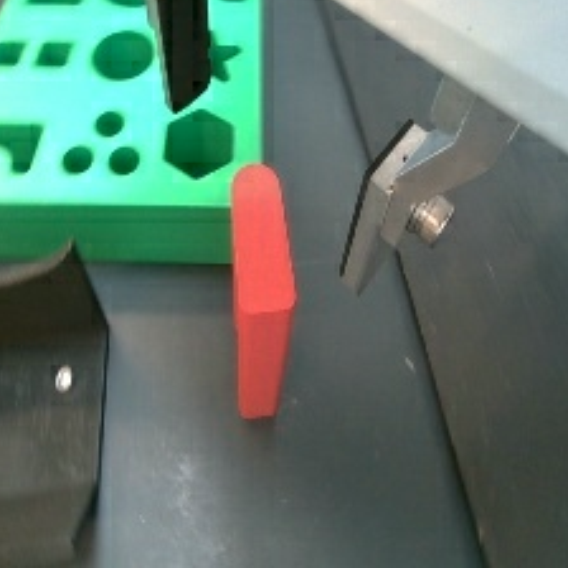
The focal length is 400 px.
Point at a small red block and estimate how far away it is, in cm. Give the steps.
Position in the image: (264, 275)
Opposite edges: (233, 292), (294, 290)
Span in pixels = √((294 − 233)² + (292 − 290)²) = 61 px
Real span ≈ 2.6 cm
Distance from the camera = focal length × real span ÷ span in pixels = 400 × 2.6 ÷ 61 = 17.0 cm
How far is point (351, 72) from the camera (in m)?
0.376
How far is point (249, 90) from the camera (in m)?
0.303
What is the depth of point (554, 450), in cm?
19.4
